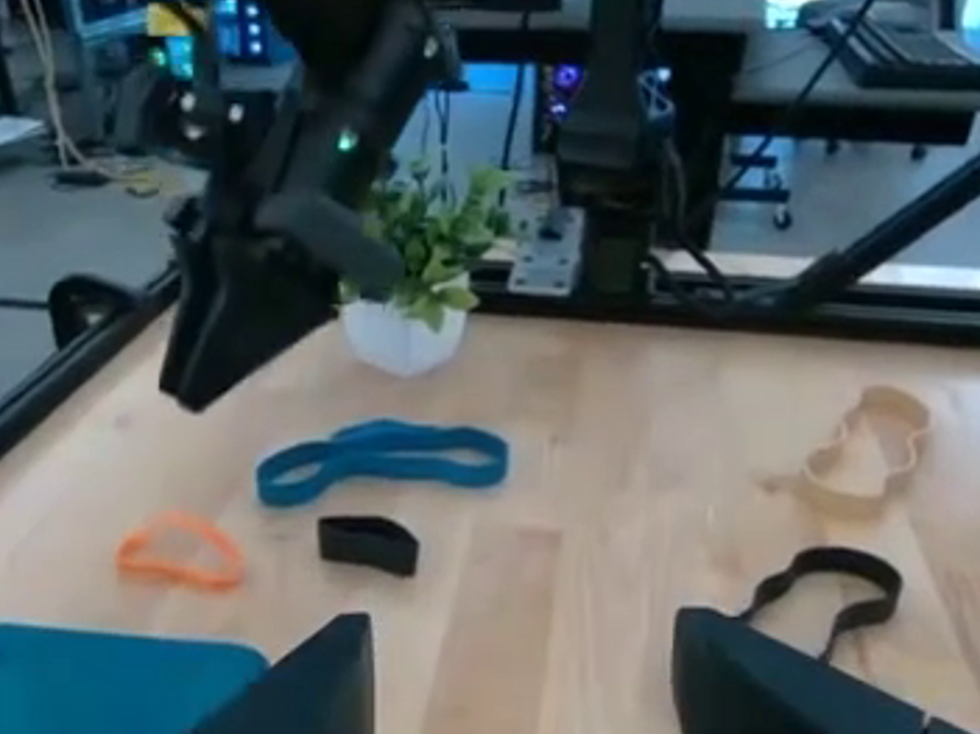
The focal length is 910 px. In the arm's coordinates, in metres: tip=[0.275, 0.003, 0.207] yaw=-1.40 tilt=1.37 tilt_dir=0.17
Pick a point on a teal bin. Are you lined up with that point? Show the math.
Teal bin: pixel (32, 713)
Where the gripper would land, going straight down: below the picture
Gap right in the picture ≈ -0.163 m
Gap up in the picture ≈ 0.163 m
Picture right, in the arm's axes = (cos(yaw), sin(yaw)) = (cos(-1.40), sin(-1.40)) = (0.170, -0.985)
Picture up, in the arm's axes = (-sin(yaw), cos(yaw)) = (0.985, 0.170)
Move = gap right * picture right + gap up * picture up = -0.163 * (0.170, -0.985) + 0.163 * (0.985, 0.170) = (0.133, 0.188) m
Goal = tip + move = (0.275, 0.003) + (0.133, 0.188) = (0.408, 0.191) m
Length of the move = sqrt(0.133^2 + 0.188^2) = 0.230 m
Lined up (within 0.02 m)? 0.230 >= 0.02, so no
